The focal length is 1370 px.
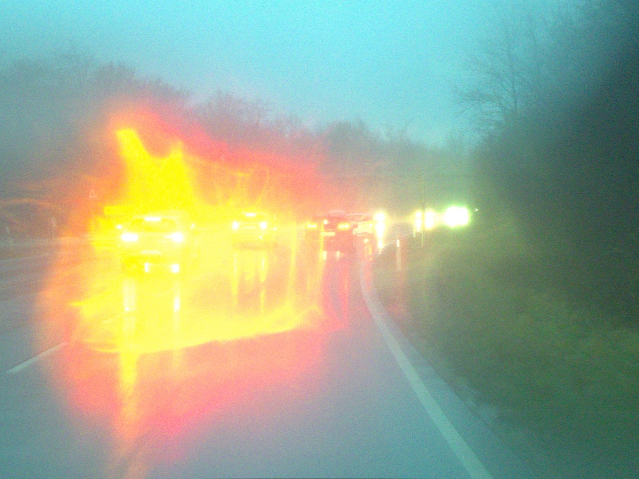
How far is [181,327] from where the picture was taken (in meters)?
35.3

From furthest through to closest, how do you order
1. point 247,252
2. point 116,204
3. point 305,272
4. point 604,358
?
point 116,204
point 247,252
point 305,272
point 604,358

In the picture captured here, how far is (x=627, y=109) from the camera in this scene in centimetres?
3031

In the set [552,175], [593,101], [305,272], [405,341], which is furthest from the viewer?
[305,272]

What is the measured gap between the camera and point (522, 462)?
9419 mm

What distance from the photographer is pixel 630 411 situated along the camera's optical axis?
37.7ft

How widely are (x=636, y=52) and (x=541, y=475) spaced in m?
20.3

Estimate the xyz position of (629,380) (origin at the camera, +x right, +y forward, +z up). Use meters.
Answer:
(3.09, 13.69, -1.39)

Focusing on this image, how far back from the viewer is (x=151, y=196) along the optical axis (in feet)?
246

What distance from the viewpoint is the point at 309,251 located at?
1857 inches

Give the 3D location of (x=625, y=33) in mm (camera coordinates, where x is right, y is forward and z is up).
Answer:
(6252, 27973, 4173)

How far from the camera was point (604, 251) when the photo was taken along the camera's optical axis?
29846mm

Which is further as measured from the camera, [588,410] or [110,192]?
[110,192]

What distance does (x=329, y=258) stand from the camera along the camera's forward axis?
47.2m

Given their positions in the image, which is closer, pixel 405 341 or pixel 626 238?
pixel 405 341

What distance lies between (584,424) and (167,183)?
65.1 metres

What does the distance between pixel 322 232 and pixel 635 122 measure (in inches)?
773

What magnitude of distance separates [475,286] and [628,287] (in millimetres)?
5726

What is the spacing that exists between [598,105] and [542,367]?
18787 mm

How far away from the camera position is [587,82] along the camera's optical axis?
2895 centimetres

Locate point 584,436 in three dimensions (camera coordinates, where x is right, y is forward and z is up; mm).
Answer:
(1998, 10341, -1479)

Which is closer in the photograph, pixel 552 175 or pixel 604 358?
pixel 604 358

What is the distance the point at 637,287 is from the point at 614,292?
42 cm
